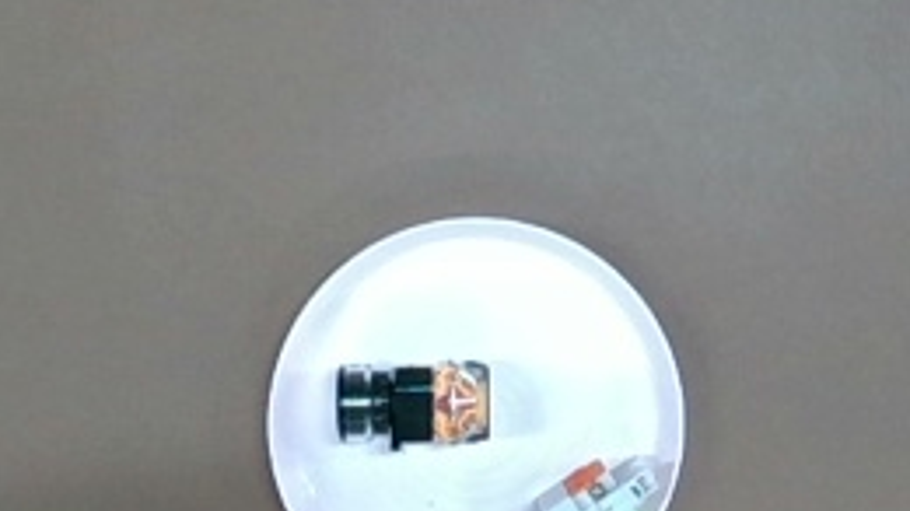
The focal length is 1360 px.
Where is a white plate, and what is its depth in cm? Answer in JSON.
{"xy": [470, 288], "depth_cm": 60.9}
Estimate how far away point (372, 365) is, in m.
0.610
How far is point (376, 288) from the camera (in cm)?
60.7
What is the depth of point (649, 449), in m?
0.614
